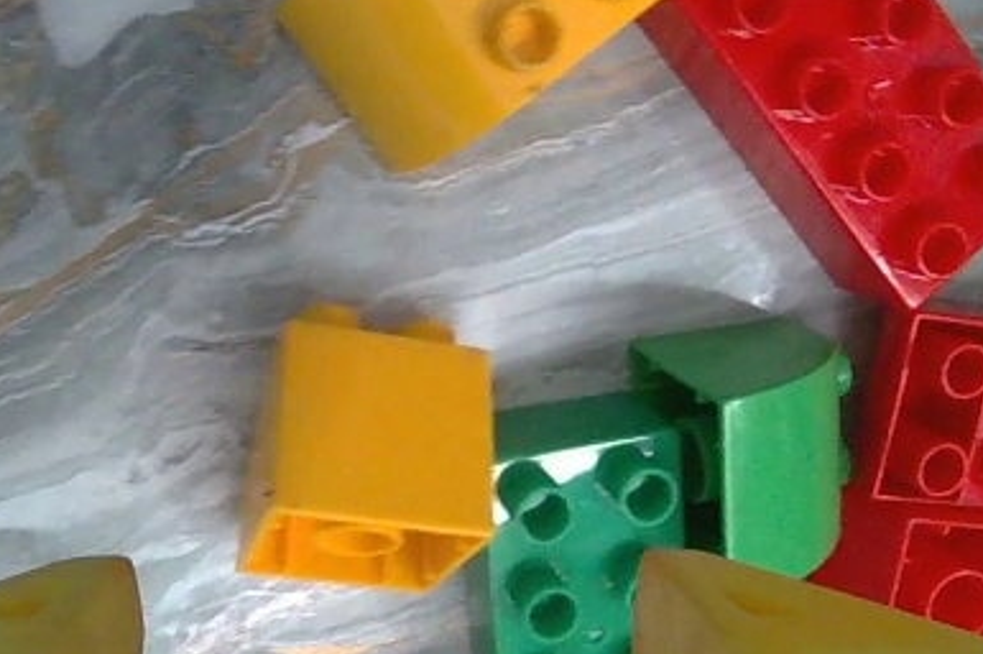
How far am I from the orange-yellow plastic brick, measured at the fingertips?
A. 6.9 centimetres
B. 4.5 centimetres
B
